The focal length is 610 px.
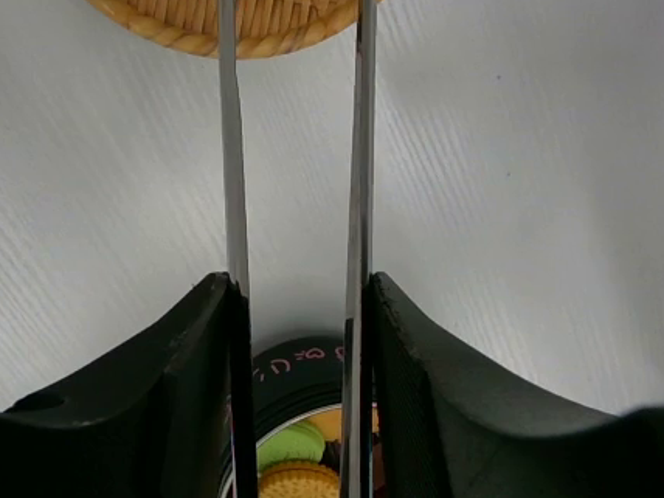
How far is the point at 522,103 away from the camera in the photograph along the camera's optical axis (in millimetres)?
319

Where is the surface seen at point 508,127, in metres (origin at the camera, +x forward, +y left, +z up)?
(0.323, -0.093, 0.064)

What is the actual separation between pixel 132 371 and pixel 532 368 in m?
0.351

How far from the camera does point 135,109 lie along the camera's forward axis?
0.266 metres

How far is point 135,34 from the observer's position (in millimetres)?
254

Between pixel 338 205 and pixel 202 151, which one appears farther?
pixel 338 205

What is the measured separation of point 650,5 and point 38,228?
1.080 feet

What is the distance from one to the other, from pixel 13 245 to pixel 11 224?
0.011 metres

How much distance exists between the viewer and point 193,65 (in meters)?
0.266

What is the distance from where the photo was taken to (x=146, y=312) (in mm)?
308

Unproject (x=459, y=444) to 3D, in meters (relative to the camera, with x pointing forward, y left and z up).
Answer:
(0.064, -0.013, -0.020)

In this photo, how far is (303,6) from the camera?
253 mm

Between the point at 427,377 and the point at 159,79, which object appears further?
the point at 159,79

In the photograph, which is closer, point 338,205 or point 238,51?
point 238,51

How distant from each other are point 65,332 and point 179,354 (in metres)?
0.236

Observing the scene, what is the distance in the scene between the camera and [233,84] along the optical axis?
268 millimetres

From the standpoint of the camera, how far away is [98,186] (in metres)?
0.276

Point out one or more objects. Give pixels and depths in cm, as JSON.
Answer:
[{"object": "yellow biscuit", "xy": [303, 492], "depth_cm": 33.3}, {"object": "green round", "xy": [290, 447], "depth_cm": 32.6}]
